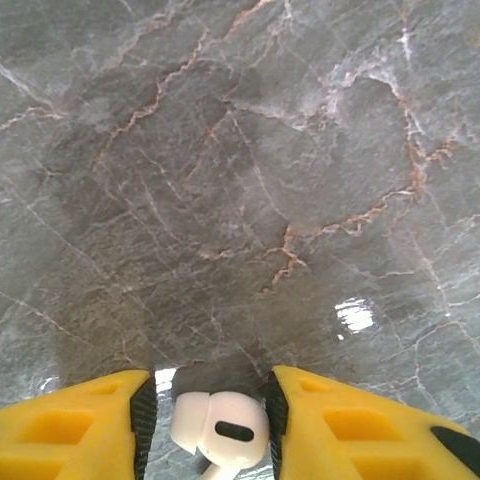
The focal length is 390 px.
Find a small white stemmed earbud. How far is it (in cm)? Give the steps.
Location: (225, 424)
Opposite edges: (171, 436), (268, 436)
Apparent span = 268 - 171 = 97 px
Actual span ≈ 2.2 cm
Distance from the camera = focal length * actual span / apparent span = 390 * 2.2 / 97 = 8.8 cm
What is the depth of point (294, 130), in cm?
7.7
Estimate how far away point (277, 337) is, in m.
0.090
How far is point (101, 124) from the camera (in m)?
0.075
